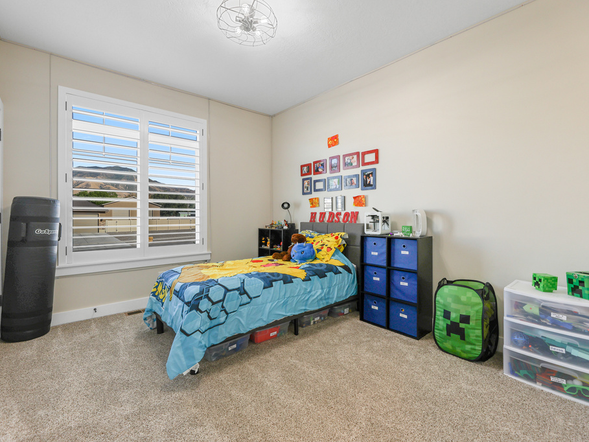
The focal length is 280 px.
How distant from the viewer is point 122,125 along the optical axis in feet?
11.1

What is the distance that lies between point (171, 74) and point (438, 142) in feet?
10.4

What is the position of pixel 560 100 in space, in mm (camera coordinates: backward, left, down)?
(-2263, -2053, -935)

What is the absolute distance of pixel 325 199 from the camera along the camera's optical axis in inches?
159

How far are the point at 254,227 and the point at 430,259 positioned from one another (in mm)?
2718

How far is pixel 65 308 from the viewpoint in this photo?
305 centimetres

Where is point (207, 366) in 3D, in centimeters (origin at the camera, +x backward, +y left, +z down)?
(-220, 68, 114)

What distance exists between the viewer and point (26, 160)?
2.86 metres

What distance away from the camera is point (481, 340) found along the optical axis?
2249 millimetres

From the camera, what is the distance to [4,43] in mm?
2754

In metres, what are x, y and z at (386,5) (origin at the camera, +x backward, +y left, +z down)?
(-2.41, -0.77, -1.81)

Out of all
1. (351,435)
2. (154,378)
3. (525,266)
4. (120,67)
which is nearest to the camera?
(351,435)

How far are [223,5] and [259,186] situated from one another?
8.91ft

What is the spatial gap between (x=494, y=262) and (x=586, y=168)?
0.94m

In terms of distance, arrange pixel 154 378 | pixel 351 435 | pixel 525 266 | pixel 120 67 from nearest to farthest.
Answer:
1. pixel 351 435
2. pixel 154 378
3. pixel 525 266
4. pixel 120 67

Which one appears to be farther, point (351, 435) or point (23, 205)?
point (23, 205)

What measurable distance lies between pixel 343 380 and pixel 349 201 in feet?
7.35

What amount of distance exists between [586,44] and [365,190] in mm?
2110

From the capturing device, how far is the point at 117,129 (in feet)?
11.0

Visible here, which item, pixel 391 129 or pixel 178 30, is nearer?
pixel 178 30

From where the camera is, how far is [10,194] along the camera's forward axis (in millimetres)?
2774

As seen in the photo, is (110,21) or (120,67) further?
(120,67)

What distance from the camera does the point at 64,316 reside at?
3010 millimetres
